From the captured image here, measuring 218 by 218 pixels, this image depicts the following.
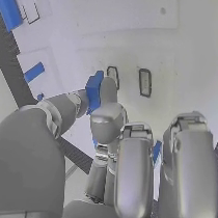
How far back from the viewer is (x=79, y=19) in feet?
0.460

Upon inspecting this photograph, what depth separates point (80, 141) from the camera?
0.323 meters

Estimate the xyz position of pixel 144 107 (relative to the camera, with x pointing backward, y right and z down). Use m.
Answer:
(-0.147, 0.038, -0.002)

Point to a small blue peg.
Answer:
(95,88)

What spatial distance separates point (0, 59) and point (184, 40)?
1.971 ft

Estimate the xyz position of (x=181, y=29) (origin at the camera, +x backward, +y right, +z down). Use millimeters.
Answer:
(-95, 56, -47)

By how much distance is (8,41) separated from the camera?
30.8cm

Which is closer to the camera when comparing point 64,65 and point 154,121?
point 154,121

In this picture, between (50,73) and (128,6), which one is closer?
(128,6)

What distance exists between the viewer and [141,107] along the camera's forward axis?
14.9 centimetres

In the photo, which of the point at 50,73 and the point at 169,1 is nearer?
the point at 169,1

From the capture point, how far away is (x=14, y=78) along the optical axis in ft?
1.385

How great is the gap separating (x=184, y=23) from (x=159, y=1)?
0.022 metres

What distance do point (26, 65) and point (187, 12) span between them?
0.300 meters

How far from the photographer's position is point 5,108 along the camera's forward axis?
1.220m

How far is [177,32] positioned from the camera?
0.098 meters

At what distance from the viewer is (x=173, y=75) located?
11.5cm

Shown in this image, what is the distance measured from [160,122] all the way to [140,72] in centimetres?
4.8
